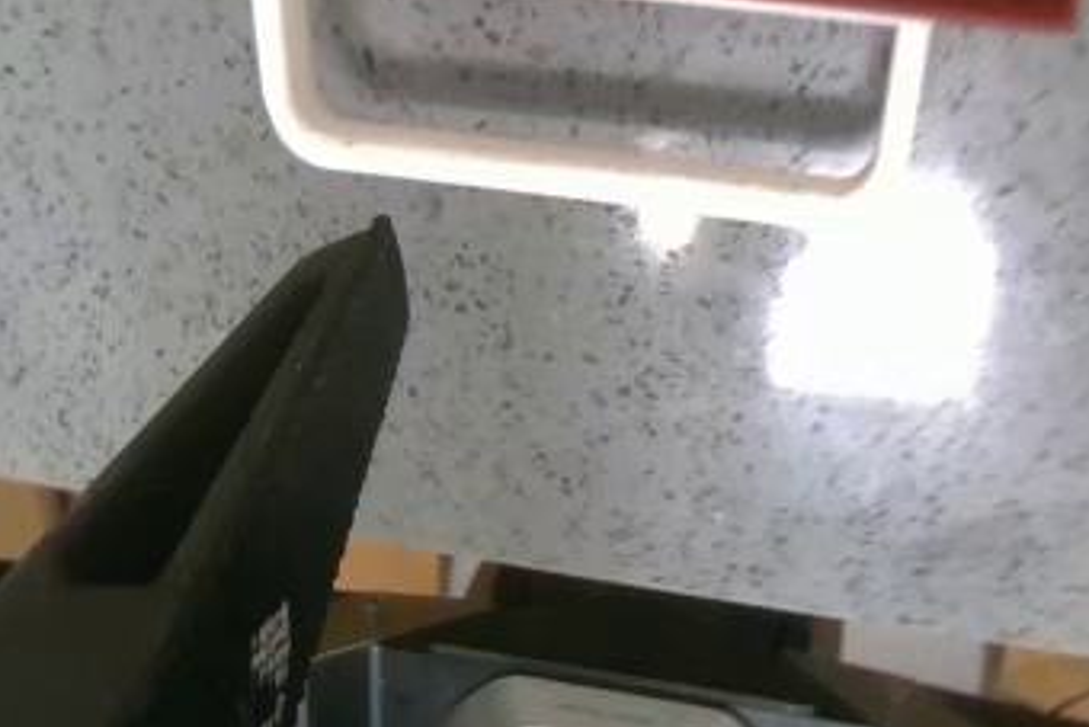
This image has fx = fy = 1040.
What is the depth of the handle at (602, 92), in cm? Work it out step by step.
True span ≈ 14.8 cm
Edges: (256, 50), (911, 130)
Span in the image = √((911 − 256)² + (130 − 50)²) = 660 px
Depth = focal length × true span ÷ span in the image = 1040 × 14.8 ÷ 660 = 23.3 cm
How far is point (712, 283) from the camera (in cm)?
28.5
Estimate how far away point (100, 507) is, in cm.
8.4
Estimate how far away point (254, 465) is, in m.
0.088
